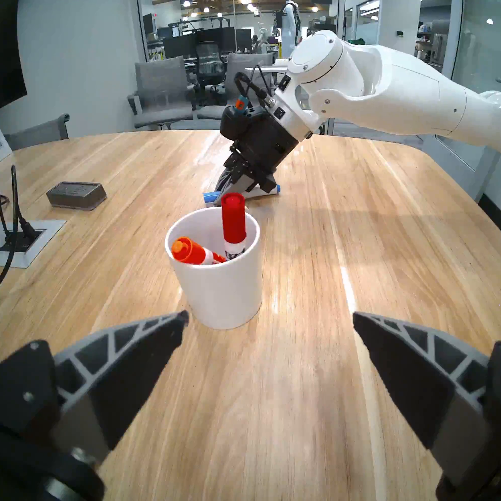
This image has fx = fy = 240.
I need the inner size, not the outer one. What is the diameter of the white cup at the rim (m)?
0.071 m
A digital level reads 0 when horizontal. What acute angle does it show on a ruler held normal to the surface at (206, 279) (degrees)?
1 deg
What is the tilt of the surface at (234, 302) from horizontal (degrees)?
90 deg
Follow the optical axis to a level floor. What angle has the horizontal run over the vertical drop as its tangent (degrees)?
47 deg
